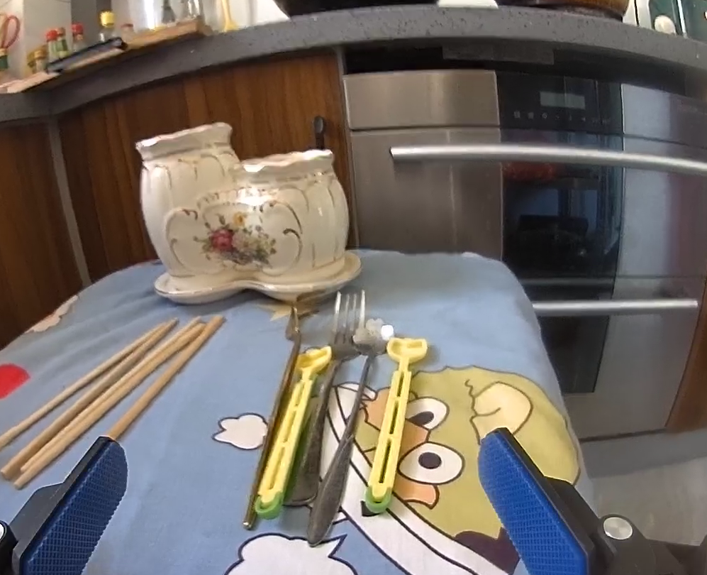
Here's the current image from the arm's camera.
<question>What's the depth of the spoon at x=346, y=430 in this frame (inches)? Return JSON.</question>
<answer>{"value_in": 8.1}</answer>
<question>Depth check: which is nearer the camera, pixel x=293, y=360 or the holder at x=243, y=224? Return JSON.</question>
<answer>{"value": "pixel x=293, y=360"}</answer>
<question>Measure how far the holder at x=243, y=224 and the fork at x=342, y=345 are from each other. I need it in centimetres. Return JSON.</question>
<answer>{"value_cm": 12.4}</answer>
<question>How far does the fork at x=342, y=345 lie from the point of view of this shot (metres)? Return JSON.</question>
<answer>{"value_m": 0.284}</answer>
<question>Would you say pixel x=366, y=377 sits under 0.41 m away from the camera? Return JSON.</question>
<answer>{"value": true}</answer>
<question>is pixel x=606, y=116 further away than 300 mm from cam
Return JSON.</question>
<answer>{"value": true}</answer>
